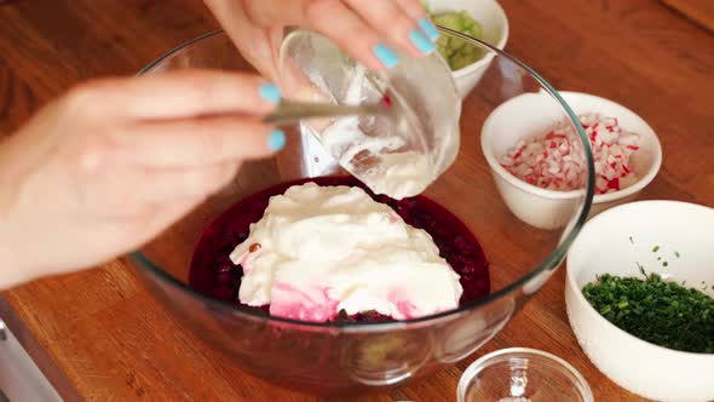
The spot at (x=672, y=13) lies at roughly 37.1 inches from the camera.
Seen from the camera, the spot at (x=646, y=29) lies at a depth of 36.5 inches.
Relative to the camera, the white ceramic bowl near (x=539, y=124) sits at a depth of 30.4 inches.
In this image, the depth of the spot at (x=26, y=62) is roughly 35.3 inches.
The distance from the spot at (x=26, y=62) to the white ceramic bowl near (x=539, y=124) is 14.9 inches.
